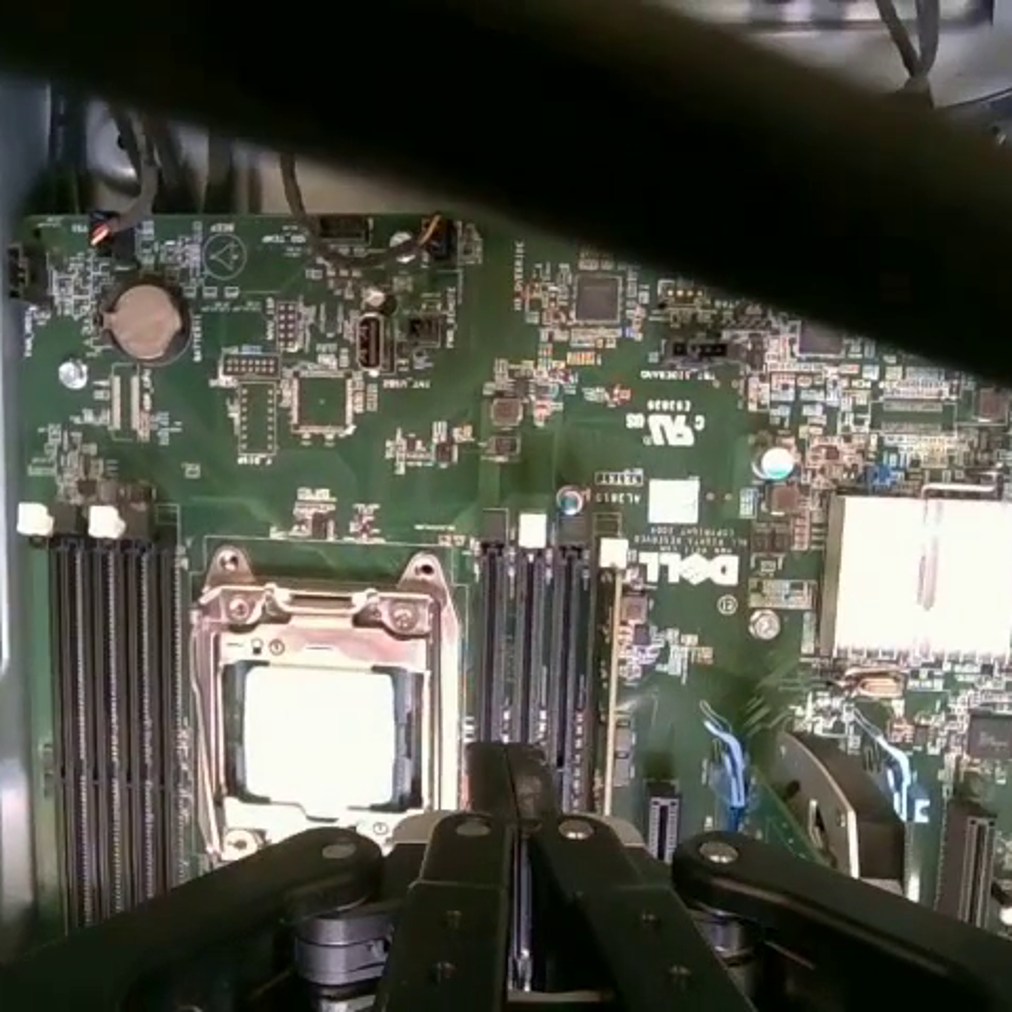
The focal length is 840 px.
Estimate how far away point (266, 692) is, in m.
0.23
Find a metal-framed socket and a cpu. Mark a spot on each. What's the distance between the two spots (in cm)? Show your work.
Metal-framed socket: at (220, 633), depth ~ 23.3 cm
Cpu: at (319, 738), depth ~ 23.1 cm
Gap in the image plane ~ 4.0 cm
Depth gap = 23.3 - 23.1 = 0.2 cm
Straight-line distance = sqrt(gap in the image plane**2 + depth gap**2) = sqrt(4.0**2 + 0.2**2) = 4.0 cm
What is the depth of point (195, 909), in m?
0.09
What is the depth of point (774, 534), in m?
0.22
